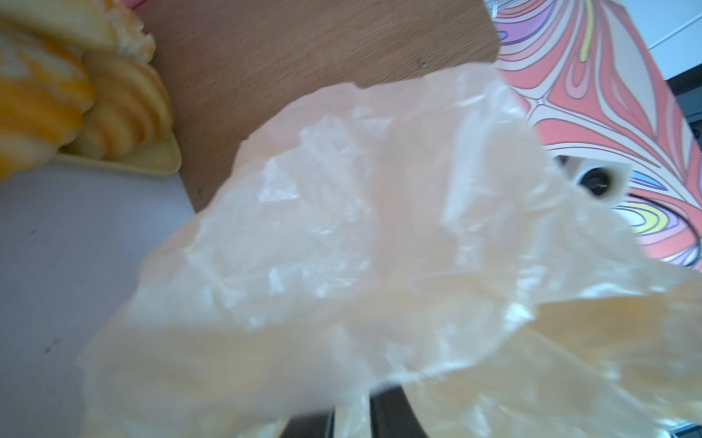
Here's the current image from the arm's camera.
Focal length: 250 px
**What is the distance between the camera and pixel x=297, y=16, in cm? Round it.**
29 centimetres.

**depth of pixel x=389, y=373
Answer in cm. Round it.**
8 centimetres.

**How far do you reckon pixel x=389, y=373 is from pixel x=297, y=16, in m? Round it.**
0.35 metres.

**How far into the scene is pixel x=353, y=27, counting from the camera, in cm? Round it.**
28 centimetres.

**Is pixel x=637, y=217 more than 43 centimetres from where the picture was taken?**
Yes.

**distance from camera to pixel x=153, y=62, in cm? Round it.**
31 centimetres.

